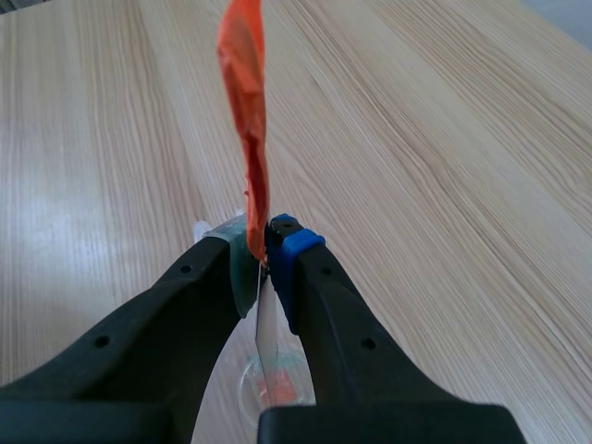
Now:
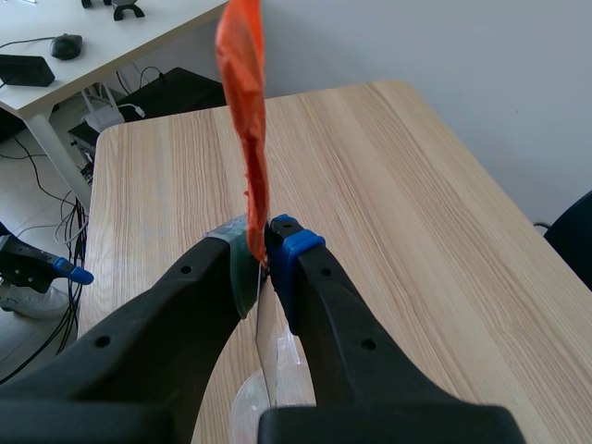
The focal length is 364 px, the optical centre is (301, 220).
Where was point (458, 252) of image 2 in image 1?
[497, 107]
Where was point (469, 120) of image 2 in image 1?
out of view
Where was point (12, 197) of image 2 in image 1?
out of view
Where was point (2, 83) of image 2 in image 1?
out of view
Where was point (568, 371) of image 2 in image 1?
out of view
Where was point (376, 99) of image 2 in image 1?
out of view
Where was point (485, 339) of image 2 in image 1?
[556, 218]
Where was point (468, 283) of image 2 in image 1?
[519, 146]
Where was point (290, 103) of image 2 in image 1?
out of view
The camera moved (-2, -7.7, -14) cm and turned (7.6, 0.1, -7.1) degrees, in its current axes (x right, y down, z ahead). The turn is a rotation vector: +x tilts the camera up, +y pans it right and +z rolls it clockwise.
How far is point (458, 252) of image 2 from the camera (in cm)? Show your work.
In image 1: (497, 107)
Lens distortion: small
With the camera's turn undone = (497, 107) rotated by (-7.6, -0.1, 7.1) degrees = (500, 182)
Disparity in y = 182 - 252 = -70 px
Pixels from centre = 182 - 220 = -38 px
Depth = (focal length * move down - pixels from centre * move ahead) / disparity = (364 * (-7.7) - (-38) * (-14)) / (-70) = (-2802.8 - 532) / (-70) = -3334.8 / (-70) = 47.6 cm
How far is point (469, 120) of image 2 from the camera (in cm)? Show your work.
In image 1: out of view, so can't triangulate
Depth by eye: about 95.5 cm
